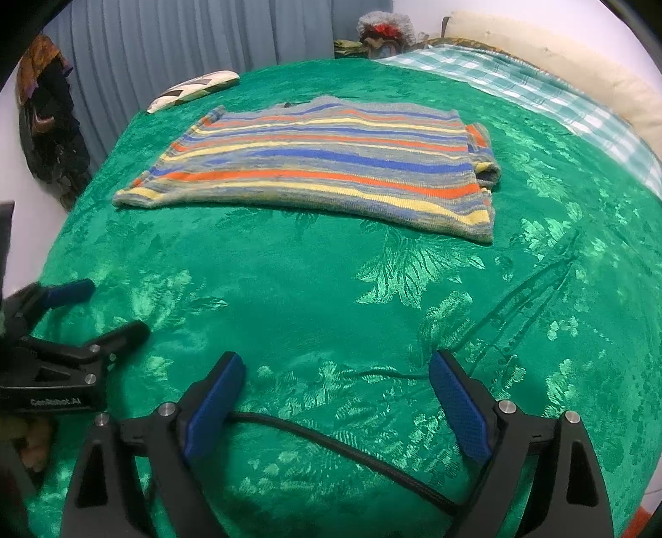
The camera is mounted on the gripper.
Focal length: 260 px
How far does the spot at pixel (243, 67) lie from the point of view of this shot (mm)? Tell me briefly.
That's 1667 mm.
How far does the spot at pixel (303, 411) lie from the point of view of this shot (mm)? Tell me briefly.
That's 89 mm.
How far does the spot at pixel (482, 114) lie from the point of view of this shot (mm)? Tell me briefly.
That's 357 mm.
